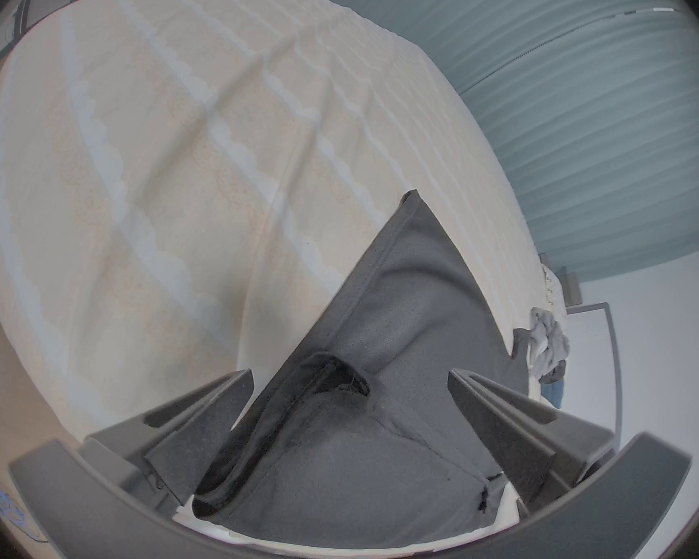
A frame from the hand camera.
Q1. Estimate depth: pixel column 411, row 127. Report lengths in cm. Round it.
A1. 27

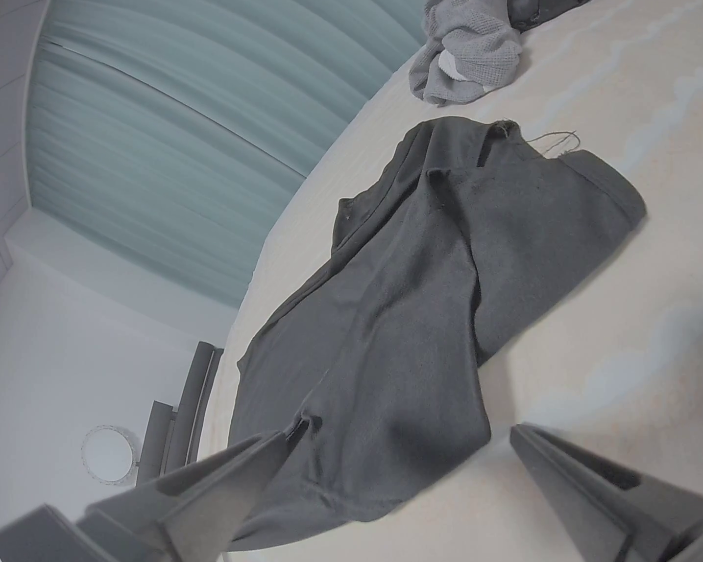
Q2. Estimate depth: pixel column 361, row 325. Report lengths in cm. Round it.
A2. 18

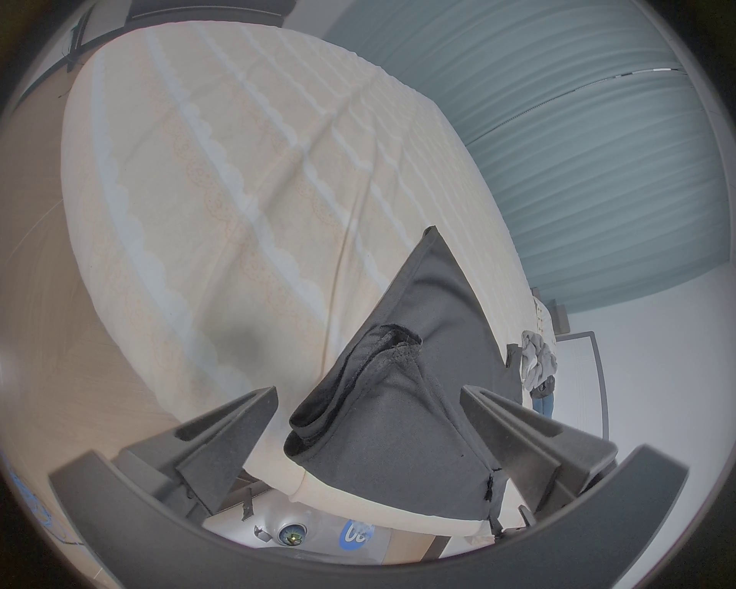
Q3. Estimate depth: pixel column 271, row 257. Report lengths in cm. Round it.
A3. 13

